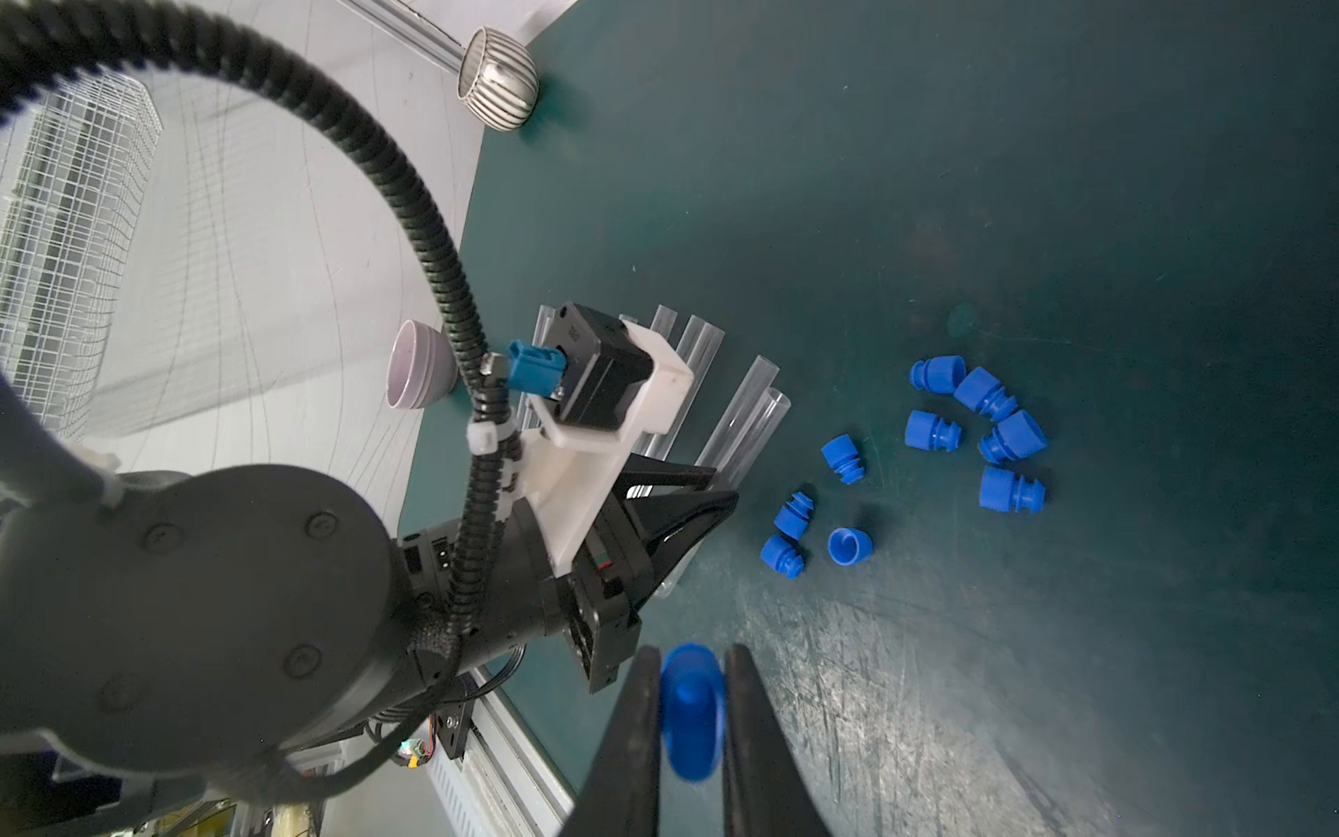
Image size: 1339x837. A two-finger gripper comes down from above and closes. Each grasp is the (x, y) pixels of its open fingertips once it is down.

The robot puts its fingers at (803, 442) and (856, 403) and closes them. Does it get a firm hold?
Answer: No

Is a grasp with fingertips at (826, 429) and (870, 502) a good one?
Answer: Yes

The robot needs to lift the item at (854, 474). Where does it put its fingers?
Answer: [[822, 480], [879, 442]]

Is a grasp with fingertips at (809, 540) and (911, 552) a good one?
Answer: Yes

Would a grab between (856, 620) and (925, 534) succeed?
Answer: No

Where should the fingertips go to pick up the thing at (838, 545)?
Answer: [[853, 506], [861, 589]]

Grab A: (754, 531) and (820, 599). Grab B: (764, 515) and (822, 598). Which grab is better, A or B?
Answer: A

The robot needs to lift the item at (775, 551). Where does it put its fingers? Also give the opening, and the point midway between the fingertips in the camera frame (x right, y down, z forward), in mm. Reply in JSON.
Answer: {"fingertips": [[764, 534], [815, 585]], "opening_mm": 39, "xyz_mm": [57, 76, 257]}

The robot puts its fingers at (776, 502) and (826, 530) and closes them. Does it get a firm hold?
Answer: Yes

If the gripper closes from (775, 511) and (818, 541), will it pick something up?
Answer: Yes

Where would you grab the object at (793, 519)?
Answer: [[780, 502], [822, 532]]

